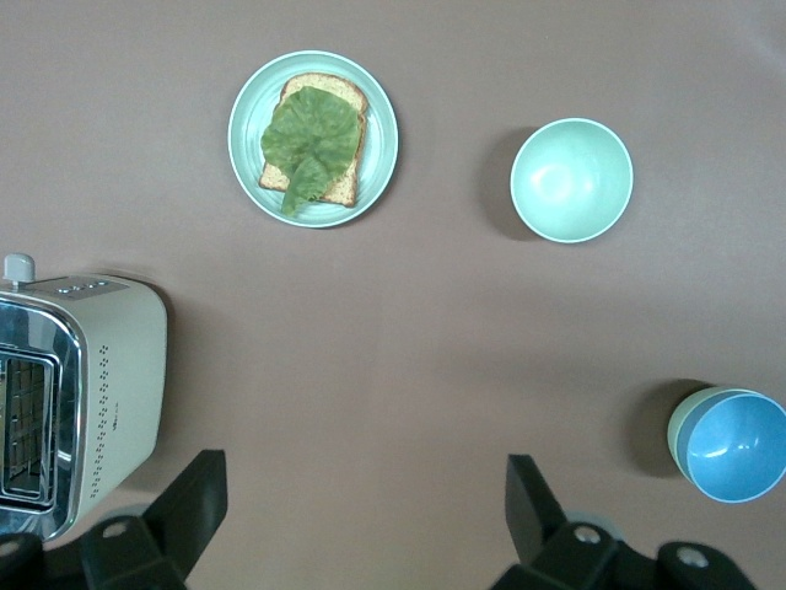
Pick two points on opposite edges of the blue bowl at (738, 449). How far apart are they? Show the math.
Physical span ~ 14.0 cm
Edge pixels: (726, 387), (726, 503)
Span in the image = 503 - 387 = 116 px
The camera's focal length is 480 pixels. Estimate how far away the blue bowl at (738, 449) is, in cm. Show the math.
Depth = focal length * physical span / span in the image = 480 * 14.0 / 116 = 57.9 cm
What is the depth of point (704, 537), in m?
0.645
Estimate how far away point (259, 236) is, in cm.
59.8
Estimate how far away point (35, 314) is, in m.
0.435
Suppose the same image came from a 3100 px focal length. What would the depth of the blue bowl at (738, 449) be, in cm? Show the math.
Depth = focal length * physical span / span in the image = 3100 * 14.0 / 116 = 374.1 cm
